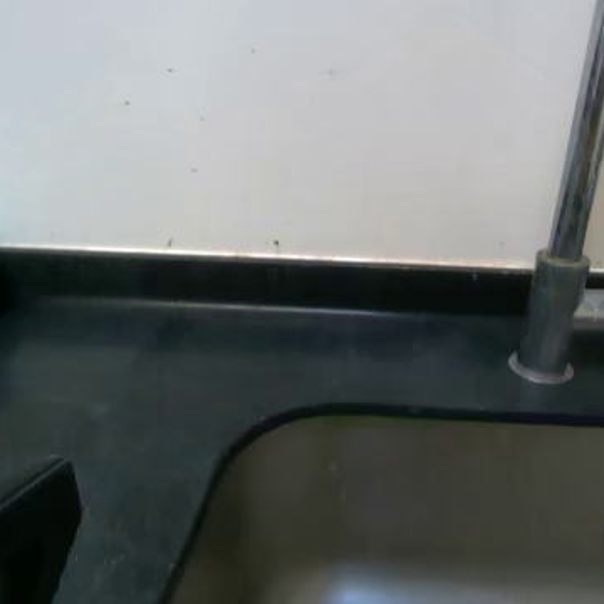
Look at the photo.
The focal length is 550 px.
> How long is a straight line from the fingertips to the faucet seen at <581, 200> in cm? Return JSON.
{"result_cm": 33.7}
